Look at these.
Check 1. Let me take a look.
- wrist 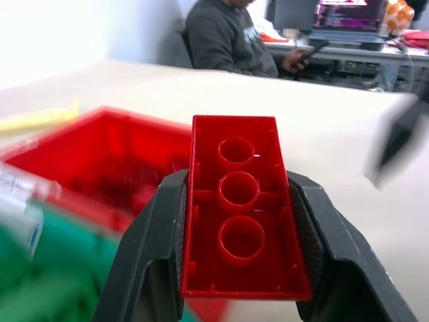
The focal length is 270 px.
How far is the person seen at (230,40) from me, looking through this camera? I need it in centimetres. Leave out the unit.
96
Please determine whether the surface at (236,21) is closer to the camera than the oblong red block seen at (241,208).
no
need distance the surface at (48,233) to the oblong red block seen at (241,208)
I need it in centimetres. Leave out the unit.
13
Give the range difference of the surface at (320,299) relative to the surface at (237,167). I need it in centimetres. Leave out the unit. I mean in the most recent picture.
-3
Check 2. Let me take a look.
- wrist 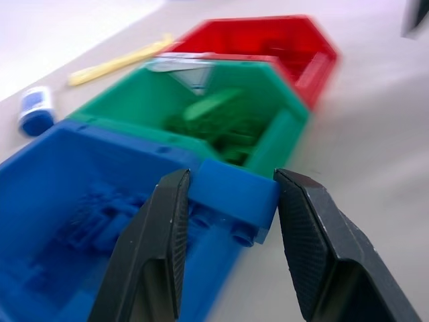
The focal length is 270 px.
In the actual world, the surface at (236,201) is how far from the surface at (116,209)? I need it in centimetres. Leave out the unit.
16
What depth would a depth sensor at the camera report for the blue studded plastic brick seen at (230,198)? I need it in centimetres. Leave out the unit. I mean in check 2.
9
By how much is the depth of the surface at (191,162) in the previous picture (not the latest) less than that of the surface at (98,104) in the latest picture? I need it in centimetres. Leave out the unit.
15
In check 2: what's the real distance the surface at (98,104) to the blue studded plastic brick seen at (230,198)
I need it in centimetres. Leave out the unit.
20
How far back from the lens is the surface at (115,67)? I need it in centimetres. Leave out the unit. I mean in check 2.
53
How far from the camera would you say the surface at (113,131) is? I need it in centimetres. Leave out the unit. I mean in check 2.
20
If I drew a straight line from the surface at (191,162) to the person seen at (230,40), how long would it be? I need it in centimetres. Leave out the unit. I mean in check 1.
97
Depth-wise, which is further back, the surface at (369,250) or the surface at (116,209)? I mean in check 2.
surface at (116,209)
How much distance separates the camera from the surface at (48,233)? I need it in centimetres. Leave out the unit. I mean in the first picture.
16
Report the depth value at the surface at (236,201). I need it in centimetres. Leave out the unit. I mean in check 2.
9
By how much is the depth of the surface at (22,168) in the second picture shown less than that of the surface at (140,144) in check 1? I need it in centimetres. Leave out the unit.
8
